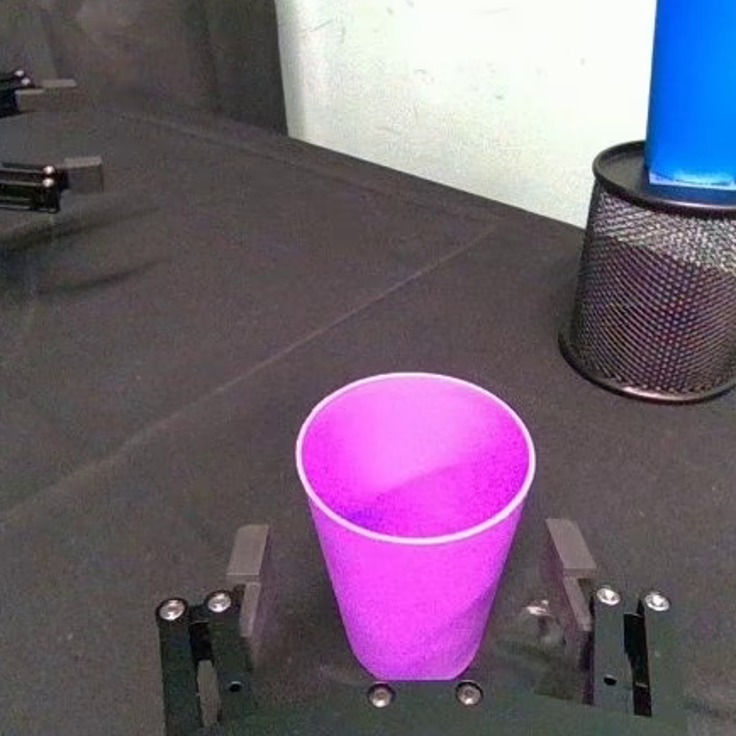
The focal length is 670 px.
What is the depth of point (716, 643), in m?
0.21
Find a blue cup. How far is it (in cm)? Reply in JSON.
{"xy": [735, 19], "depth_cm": 24.6}
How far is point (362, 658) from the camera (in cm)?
20.9
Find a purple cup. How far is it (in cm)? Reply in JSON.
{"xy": [418, 463], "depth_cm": 21.7}
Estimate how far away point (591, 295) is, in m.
0.32
